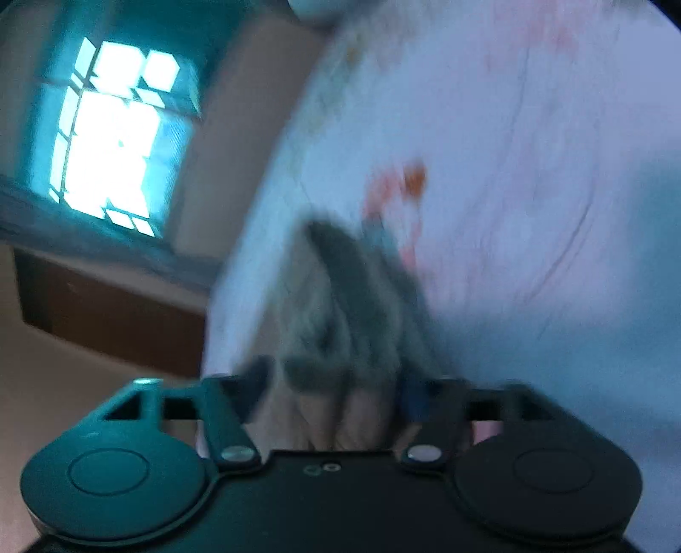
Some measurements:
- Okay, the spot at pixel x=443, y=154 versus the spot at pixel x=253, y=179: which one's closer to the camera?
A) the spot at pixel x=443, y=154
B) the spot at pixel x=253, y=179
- A)
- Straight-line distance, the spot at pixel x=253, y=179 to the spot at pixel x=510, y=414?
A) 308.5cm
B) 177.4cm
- B)
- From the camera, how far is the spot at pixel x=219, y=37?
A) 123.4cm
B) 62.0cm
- A)
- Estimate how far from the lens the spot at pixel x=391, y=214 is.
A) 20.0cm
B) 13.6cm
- A)
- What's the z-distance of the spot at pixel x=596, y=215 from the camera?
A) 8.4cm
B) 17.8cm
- A)
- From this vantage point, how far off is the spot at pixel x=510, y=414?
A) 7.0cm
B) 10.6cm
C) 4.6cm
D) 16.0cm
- A)
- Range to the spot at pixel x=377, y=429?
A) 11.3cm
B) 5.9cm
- A)
